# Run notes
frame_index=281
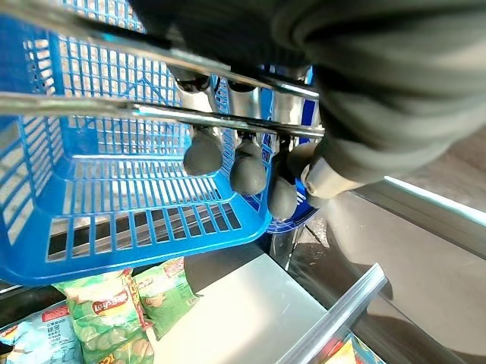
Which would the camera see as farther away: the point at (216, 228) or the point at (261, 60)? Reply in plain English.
the point at (216, 228)
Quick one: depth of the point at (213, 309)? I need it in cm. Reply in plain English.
The camera is 73.6cm from the point at (213, 309).
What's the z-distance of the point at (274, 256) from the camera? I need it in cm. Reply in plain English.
About 99.8cm.
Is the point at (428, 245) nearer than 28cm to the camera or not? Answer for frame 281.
no
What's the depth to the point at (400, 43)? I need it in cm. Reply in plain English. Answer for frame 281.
Maybe 4.4cm.
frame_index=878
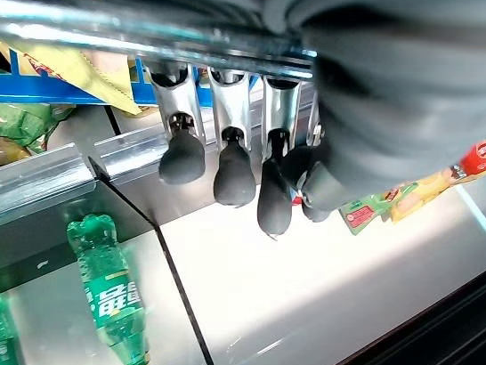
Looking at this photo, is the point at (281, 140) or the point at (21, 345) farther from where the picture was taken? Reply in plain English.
The point at (21, 345) is further.
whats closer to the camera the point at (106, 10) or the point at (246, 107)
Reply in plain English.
The point at (106, 10) is closer.
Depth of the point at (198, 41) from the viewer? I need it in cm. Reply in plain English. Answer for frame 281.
Estimated at 7.1cm.
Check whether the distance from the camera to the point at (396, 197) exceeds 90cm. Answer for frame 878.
no
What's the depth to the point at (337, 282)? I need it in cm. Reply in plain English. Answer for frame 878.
The depth is 54.9cm.
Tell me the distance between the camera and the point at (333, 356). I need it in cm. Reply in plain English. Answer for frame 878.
The depth is 48.9cm.
